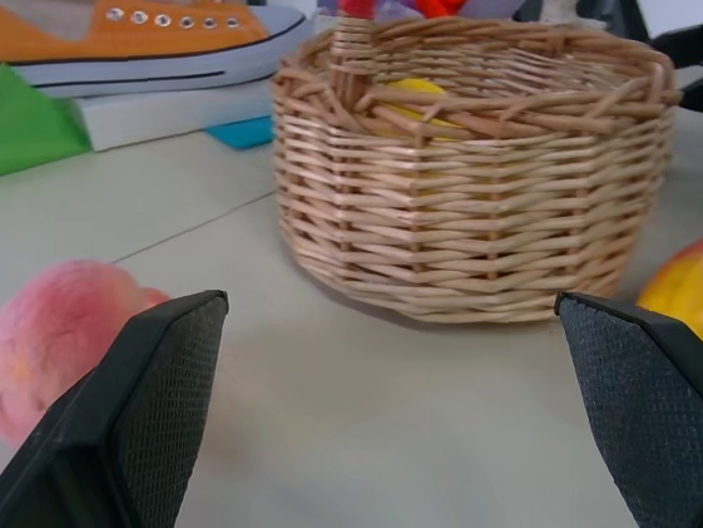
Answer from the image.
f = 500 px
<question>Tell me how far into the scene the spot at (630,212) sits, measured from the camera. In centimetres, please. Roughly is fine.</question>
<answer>about 21 centimetres</answer>
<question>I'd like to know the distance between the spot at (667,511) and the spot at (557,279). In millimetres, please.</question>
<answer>about 156 millimetres</answer>
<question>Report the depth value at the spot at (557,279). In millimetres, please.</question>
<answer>about 215 millimetres</answer>
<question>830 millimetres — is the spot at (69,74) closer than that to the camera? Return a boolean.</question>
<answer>true</answer>
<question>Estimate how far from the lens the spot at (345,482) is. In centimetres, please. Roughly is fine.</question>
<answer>about 17 centimetres</answer>
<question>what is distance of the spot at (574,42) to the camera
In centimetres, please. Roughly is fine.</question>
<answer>about 28 centimetres</answer>
